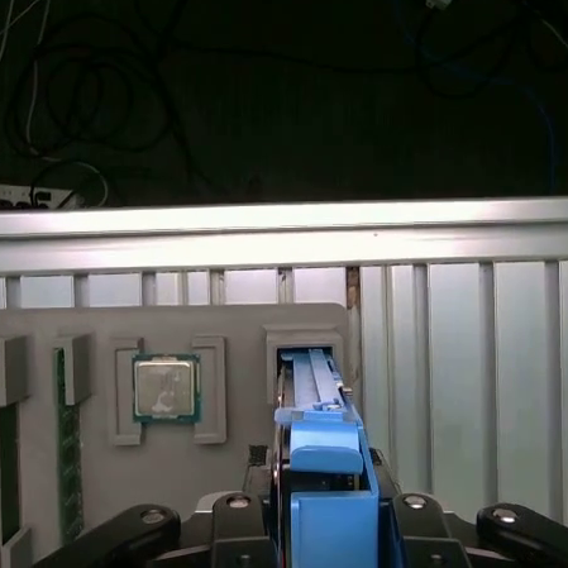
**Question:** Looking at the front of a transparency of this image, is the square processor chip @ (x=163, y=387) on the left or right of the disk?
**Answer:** left

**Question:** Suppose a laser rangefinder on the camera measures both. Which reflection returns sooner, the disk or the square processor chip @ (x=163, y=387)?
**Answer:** the disk

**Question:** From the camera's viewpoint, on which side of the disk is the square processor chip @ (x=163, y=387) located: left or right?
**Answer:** left

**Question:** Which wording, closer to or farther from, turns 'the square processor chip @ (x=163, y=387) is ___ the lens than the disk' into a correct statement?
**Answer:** farther from

